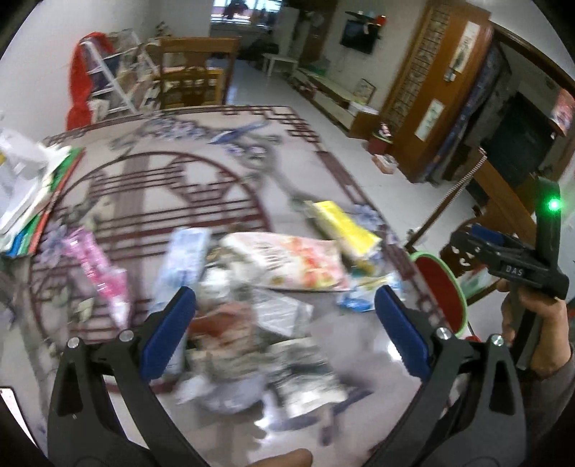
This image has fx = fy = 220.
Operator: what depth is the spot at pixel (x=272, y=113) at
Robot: 61.6 cm from the camera.
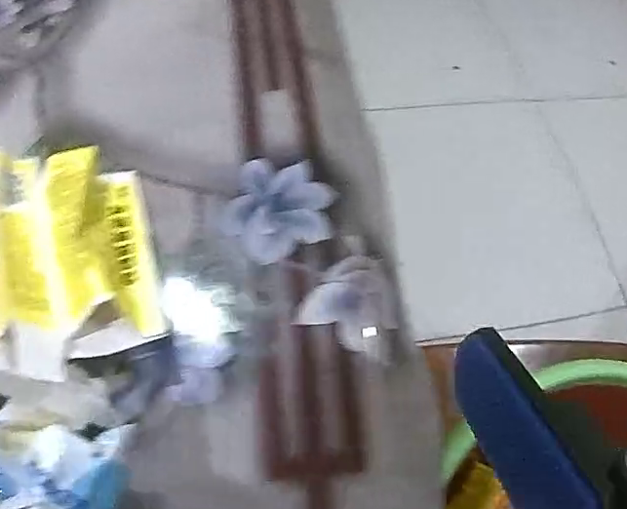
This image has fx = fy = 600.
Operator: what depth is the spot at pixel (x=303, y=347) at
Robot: 27.3 cm from the camera.
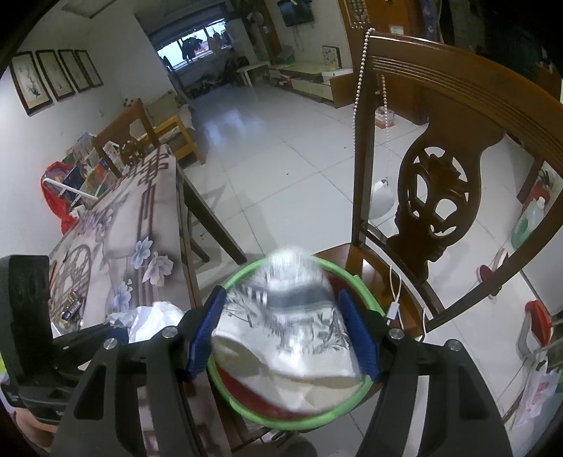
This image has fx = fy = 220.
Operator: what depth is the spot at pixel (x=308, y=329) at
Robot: 9.1 cm from the camera.
